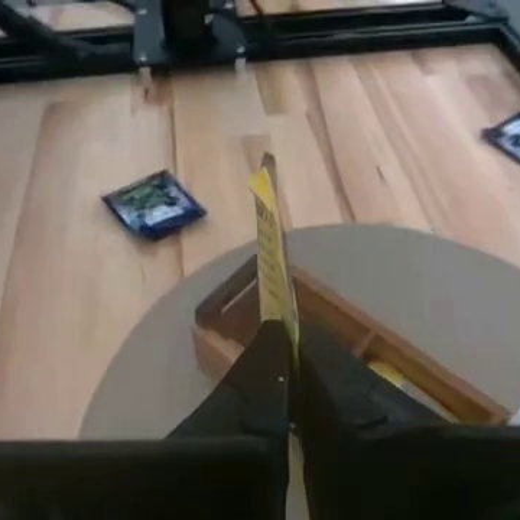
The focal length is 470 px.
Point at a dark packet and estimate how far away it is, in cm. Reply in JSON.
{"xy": [150, 204], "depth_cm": 39.5}
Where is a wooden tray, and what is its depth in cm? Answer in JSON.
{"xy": [227, 309], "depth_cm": 28.1}
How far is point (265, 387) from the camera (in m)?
0.072
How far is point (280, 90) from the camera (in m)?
0.507
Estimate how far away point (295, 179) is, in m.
0.423
